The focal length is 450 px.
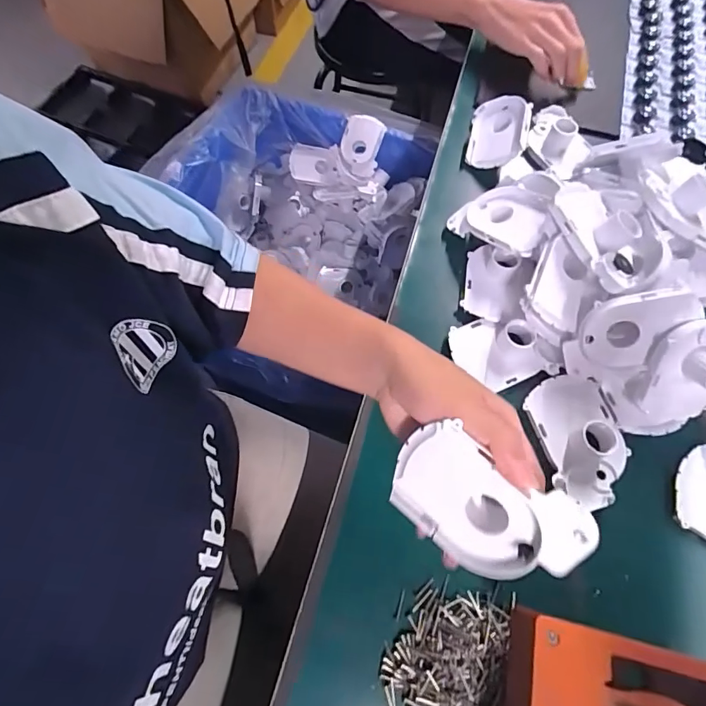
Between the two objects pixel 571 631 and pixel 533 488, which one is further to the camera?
pixel 571 631

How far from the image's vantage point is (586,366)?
1.246 feet

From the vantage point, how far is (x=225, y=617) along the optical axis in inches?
19.67

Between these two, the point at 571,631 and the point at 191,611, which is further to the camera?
the point at 191,611

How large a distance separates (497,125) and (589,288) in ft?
0.744

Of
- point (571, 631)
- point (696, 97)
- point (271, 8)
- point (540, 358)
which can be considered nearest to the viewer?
point (571, 631)

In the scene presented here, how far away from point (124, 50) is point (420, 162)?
1.046 meters

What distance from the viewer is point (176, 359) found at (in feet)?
0.951

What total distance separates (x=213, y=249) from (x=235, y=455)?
0.822ft

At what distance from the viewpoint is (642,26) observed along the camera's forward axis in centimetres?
55.2

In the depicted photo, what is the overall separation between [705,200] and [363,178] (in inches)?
19.64

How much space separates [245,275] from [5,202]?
17.5 cm

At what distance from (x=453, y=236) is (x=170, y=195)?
0.885 feet

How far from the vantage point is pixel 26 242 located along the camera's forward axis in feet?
0.616

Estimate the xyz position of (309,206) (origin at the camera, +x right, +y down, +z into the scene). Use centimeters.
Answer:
(-8.4, -28.7, 84.6)

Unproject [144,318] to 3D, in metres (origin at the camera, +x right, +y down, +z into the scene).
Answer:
(-0.118, -0.020, 0.253)

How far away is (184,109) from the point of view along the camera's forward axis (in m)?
1.341

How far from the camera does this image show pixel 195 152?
2.277 feet

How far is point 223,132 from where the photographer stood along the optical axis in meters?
0.692

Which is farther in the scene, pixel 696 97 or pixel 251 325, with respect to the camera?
pixel 696 97

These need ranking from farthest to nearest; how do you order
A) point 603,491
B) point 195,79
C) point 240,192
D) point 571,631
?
point 195,79 > point 240,192 > point 603,491 > point 571,631

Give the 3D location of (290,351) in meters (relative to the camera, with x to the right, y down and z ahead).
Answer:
(-0.047, -0.003, 0.334)

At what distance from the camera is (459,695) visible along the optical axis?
314 mm
